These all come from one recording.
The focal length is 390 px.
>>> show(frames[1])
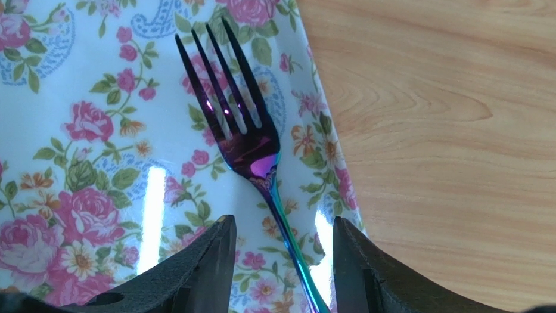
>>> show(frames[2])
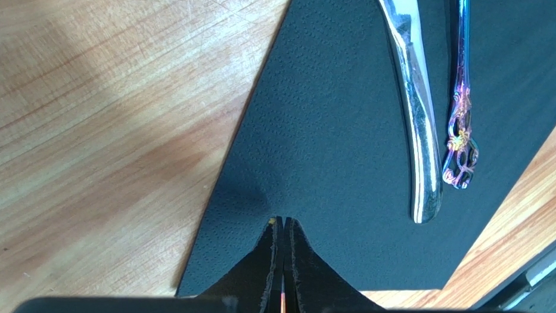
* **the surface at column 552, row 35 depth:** 19 cm
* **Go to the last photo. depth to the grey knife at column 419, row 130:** 17 cm
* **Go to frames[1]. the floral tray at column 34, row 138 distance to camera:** 17 cm
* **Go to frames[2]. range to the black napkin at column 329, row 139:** 16 cm
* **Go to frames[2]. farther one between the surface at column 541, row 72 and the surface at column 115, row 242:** the surface at column 541, row 72
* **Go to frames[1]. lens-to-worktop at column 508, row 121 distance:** 18 cm
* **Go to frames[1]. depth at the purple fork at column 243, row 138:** 17 cm
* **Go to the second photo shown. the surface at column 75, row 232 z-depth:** 13 cm
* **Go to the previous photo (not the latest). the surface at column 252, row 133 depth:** 17 cm
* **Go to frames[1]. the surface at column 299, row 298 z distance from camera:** 18 cm
